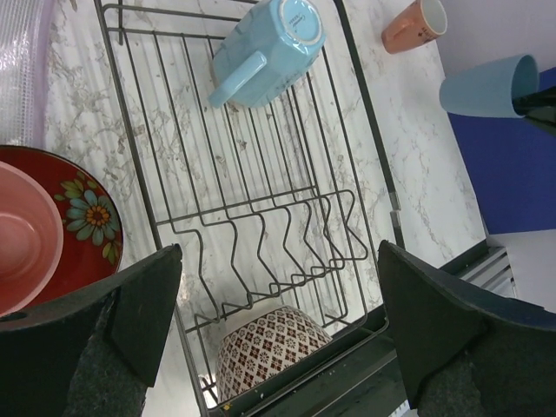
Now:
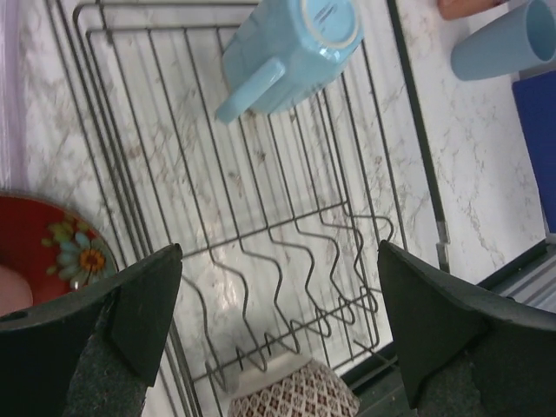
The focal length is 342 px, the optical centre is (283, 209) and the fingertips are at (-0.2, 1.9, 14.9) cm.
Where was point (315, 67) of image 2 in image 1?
[291, 58]
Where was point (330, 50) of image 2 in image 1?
[301, 45]
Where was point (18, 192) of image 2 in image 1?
[39, 149]
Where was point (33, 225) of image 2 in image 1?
[48, 180]
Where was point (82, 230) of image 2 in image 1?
[91, 188]
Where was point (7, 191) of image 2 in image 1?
[29, 148]
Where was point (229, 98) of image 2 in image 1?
[218, 87]
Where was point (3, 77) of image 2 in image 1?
[33, 58]
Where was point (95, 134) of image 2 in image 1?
[104, 112]
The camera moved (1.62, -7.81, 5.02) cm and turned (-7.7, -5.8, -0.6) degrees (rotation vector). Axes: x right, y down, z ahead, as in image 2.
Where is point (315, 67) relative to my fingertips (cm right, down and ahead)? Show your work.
Match in image 1: (291, 58)
Lens distortion: small
Without the rotation = (291, 58) rotated by (7.7, 5.8, 0.6) degrees = (330, -2)
Shift in y = -2 - 67 = -69 px
Pixels from centre = -2 - 209 = -211 px
Depth = (focal length × move down - pixels from centre × move ahead) / shift = (342 × (-7.81) - (-211) × 5.02) / (-69) = (-2671.02 - (-1059.22)) / (-69) = -1611.8 / (-69) = 23.4 cm
Right of the camera = (x - centre x) × depth / focal length = (315 - 283) × 23.4 / 342 = 2.2 cm
Down from the camera = (y - centre y) × depth / focal length = (67 - 209) × 23.4 / 342 = -9.7 cm
Offset = (right, down, depth) - fingertips = (2.2, -9.7, 23.4) - (-0.2, 1.9, 14.9) = (2.4, -11.6, 8.5) cm
Between the fingers? no
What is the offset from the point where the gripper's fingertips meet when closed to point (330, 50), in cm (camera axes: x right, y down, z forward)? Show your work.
Match in image 1: (301, 45)
Lens distortion: small
Without the rotation = (301, 45) rotated by (7.7, 5.8, 0.6) degrees = (341, -18)
Shift in y = -18 - 50 = -68 px
Pixels from centre = -18 - 209 = -227 px
Depth = (focal length × move down - pixels from centre × move ahead) / shift = (342 × (-7.81) - (-227) × 5.02) / (-68) = (-2671.02 - (-1139.54)) / (-68) = -1531.48 / (-68) = 22.5 cm
Right of the camera = (x - centre x) × depth / focal length = (330 - 283) × 22.5 / 342 = 3.1 cm
Down from the camera = (y - centre y) × depth / focal length = (50 - 209) × 22.5 / 342 = -10.5 cm
Offset = (right, down, depth) - fingertips = (3.1, -10.5, 22.5) - (-0.2, 1.9, 14.9) = (3.3, -12.4, 7.6) cm
Between the fingers? no
